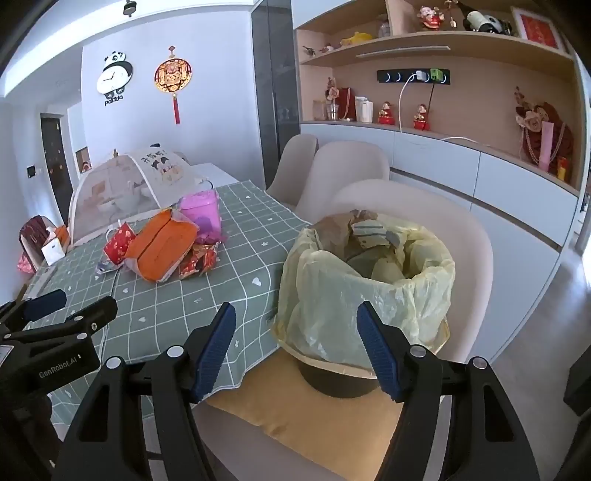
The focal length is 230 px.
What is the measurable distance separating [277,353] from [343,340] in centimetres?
21.5

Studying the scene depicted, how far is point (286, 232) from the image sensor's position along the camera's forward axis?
1.563 ft

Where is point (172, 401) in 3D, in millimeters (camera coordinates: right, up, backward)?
(-37, -46, -50)

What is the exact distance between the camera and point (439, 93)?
765mm

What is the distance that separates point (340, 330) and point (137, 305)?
1.058 ft

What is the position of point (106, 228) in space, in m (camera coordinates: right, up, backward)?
(-0.660, 0.072, -0.590)

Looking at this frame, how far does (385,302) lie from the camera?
230 mm

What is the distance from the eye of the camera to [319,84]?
1.351 m

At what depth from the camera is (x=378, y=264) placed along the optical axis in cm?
36.3

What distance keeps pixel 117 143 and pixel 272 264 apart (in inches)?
86.96

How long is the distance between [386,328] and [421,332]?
0.211m

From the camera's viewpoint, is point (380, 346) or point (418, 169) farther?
point (418, 169)

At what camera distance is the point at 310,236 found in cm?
33.2

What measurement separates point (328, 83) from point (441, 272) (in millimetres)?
1691

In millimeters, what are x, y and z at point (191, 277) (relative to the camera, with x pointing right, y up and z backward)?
(-184, -49, -370)

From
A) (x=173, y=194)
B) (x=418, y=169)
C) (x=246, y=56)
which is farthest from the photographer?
(x=246, y=56)

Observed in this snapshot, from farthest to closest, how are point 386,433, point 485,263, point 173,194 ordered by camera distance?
point 173,194, point 386,433, point 485,263

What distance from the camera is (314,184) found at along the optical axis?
1.049m

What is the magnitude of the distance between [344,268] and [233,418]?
16.99 inches

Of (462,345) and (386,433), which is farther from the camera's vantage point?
(386,433)

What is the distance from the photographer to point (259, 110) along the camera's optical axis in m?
1.964

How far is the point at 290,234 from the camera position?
463mm

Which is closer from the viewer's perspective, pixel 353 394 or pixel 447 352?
pixel 447 352
